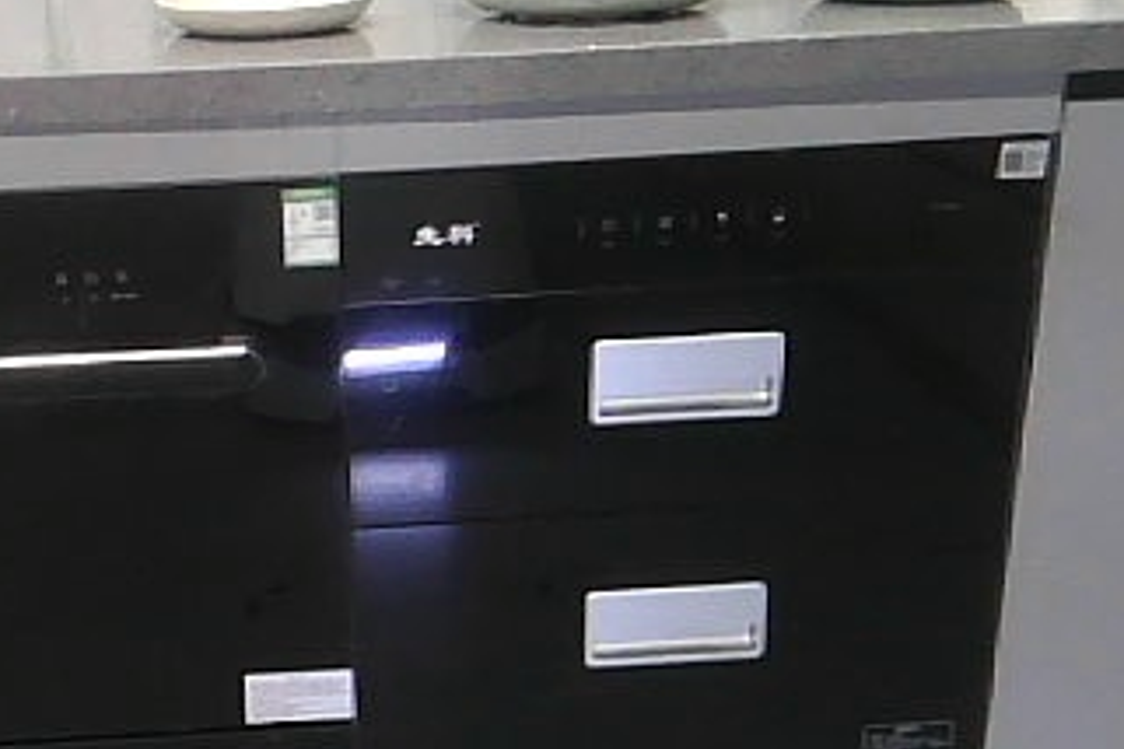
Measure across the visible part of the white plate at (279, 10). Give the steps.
Actual size ≈ 17.0 cm
Opposite edges: (162, 10), (362, 10)
Size in the image = 362 - 162 = 200 px
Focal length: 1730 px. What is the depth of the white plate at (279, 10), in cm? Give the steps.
Depth = focal length × actual size / size in the image = 1730 × 17.0 / 200 = 147.1 cm
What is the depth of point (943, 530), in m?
1.54
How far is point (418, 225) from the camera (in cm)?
140.2
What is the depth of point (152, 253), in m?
1.40
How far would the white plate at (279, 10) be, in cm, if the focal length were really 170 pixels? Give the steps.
Depth = focal length × actual size / size in the image = 170 × 17.0 / 200 = 14.4 cm
